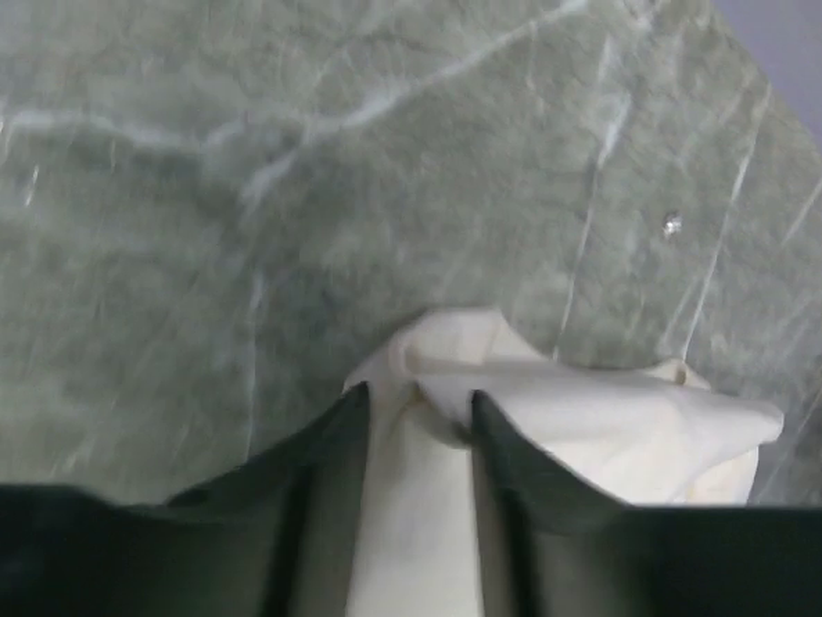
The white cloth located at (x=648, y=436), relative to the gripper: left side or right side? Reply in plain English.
The white cloth? right.
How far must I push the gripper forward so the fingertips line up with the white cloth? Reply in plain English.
3.1 centimetres along the approach axis.
